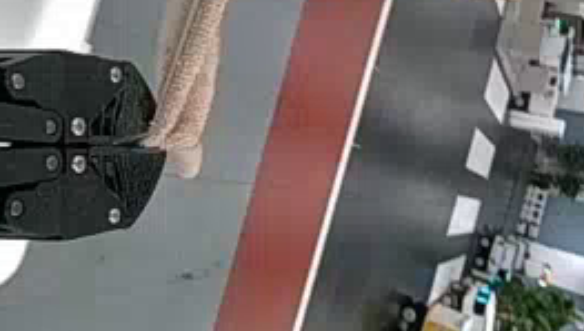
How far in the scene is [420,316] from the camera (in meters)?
5.076

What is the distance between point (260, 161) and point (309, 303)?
128.8 cm

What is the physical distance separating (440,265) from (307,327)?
3.546 meters

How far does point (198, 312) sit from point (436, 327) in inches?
134.96

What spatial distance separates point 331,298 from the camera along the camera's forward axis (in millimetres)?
3437

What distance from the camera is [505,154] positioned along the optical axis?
8.789 meters

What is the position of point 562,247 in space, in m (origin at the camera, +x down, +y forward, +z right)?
(2.145, 12.134, 7.043)

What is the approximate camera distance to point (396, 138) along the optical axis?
12.254ft

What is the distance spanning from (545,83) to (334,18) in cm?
654.2

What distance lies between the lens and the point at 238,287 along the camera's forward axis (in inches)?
93.62

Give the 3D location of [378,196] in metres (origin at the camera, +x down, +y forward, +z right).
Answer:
(0.240, 3.727, 0.676)

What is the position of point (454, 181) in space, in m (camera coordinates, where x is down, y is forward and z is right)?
(0.190, 5.771, 1.979)

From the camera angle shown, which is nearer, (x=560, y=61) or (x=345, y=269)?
(x=345, y=269)

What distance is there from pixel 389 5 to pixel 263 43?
1.315 meters

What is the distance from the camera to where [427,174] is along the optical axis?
4703 millimetres

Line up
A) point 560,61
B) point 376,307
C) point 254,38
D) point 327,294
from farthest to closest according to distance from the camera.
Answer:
point 560,61 → point 376,307 → point 327,294 → point 254,38

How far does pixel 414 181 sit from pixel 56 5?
4.185m

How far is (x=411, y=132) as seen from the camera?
4016 mm

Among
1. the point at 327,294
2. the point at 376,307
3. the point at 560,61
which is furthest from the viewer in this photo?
the point at 560,61

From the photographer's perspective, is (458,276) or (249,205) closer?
(249,205)

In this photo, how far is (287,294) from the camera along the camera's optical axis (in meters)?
2.834

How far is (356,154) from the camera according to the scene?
318.6 cm
